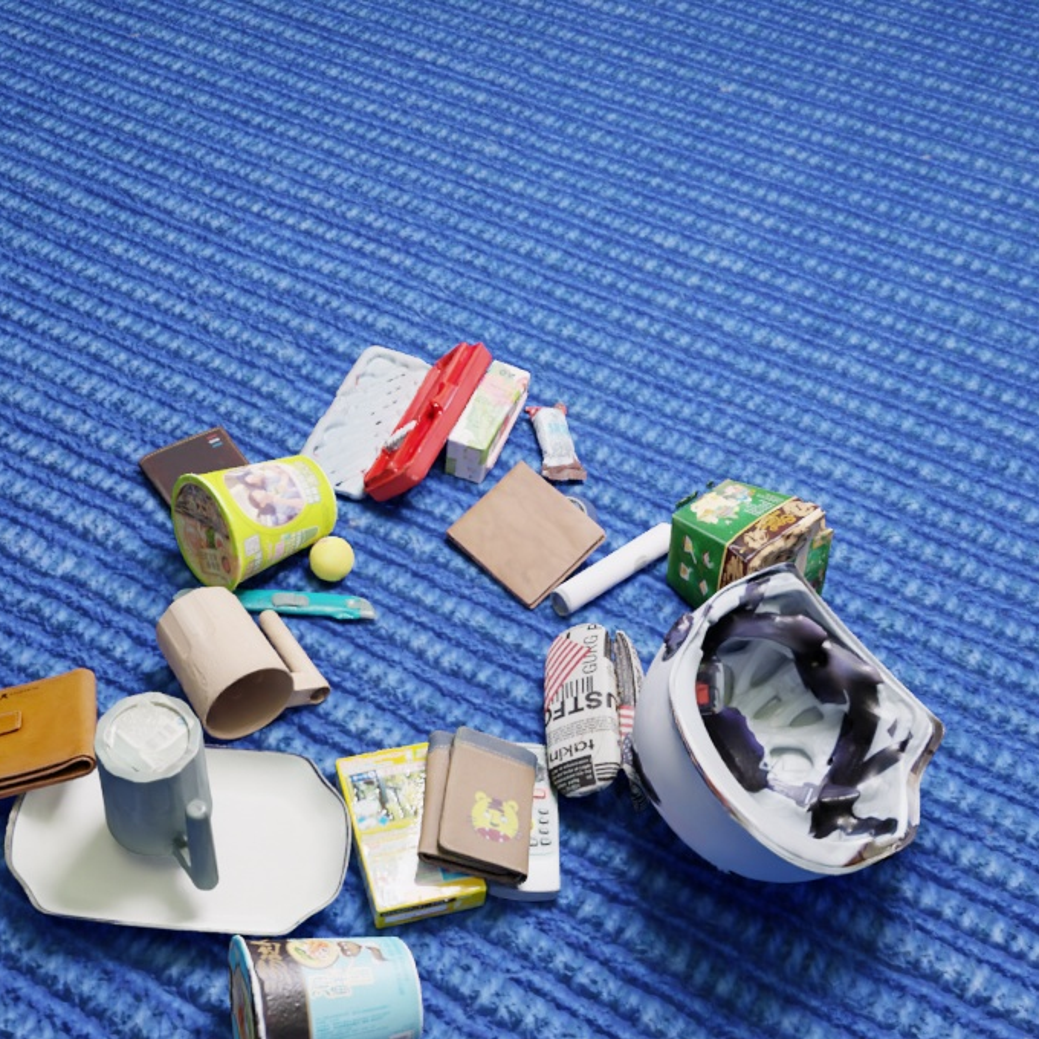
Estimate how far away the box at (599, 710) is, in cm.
115.9
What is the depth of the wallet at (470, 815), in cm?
108.6
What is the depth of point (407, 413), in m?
1.353
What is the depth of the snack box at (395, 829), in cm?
110.2
